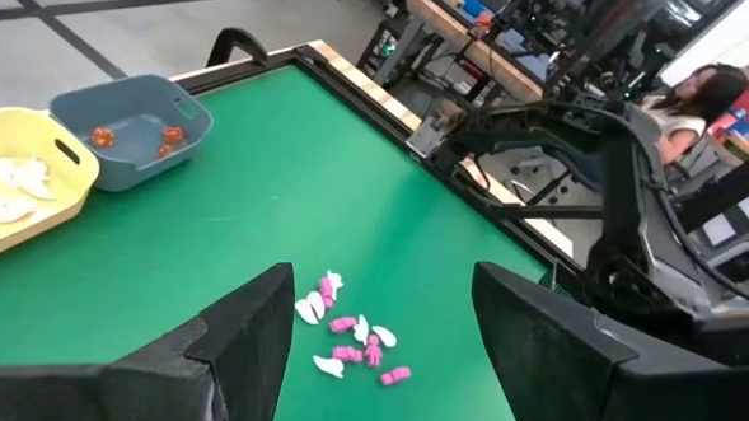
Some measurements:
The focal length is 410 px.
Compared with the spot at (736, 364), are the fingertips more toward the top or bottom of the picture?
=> top
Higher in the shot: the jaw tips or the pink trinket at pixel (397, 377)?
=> the jaw tips
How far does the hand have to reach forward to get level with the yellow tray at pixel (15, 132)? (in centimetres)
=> roughly 27 cm
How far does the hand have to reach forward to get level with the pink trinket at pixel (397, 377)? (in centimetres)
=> roughly 27 cm
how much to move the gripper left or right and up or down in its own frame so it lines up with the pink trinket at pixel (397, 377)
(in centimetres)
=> right 5 cm; down 27 cm
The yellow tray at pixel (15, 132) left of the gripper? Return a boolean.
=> true
